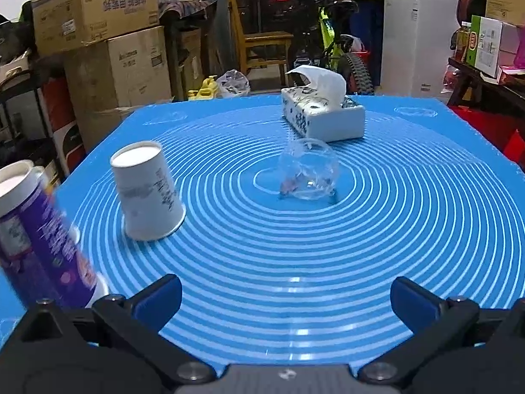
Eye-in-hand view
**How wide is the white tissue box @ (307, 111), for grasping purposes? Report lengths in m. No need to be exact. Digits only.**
0.06

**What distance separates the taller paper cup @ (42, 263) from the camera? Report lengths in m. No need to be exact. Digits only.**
0.16

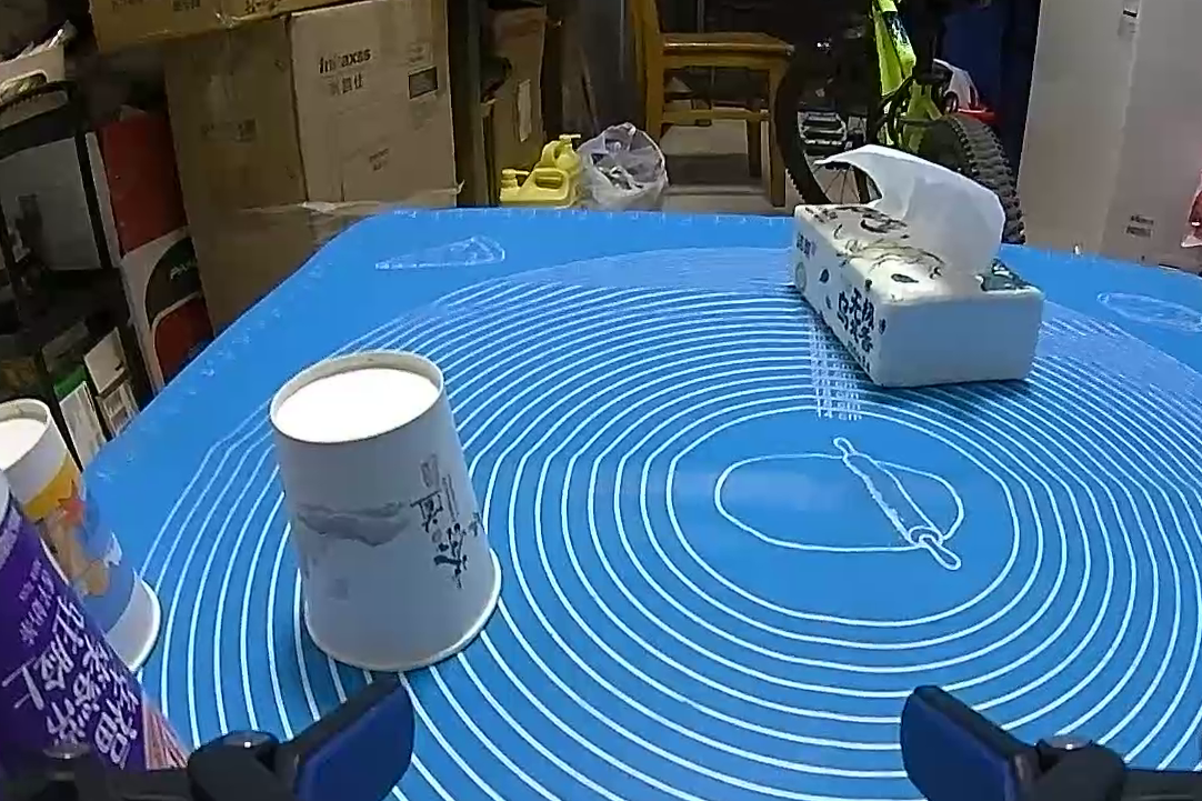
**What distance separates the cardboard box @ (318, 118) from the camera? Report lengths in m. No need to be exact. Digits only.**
0.90

